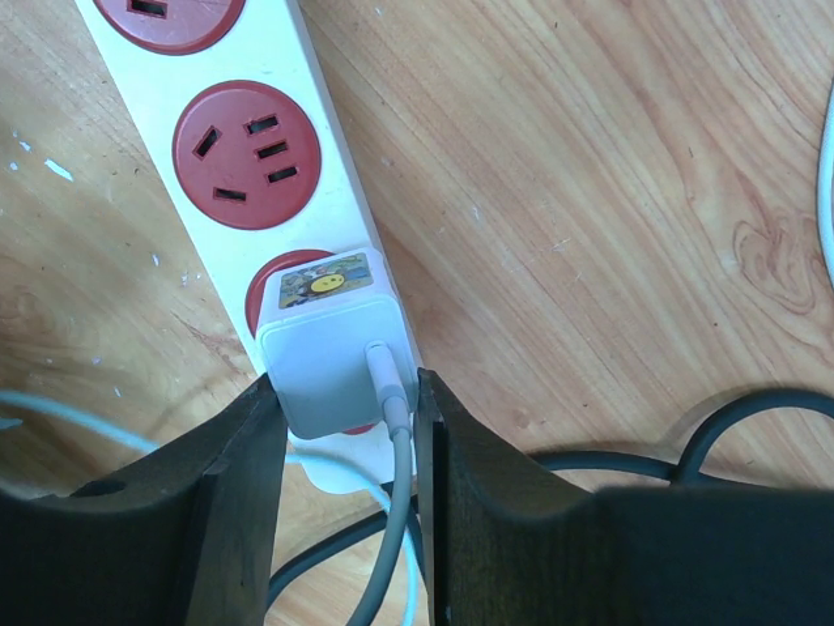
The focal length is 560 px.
Depth estimate for the plug at <335, 327>, please. [m] Roughly is fine. Reply in plain English. -> The picture puts the plug at <335, 327> at a depth of 0.12 m.
Am I right that the plug at <335, 327> is wider than 0.02 m? Write 1 for yes and 0 for no. -> 1
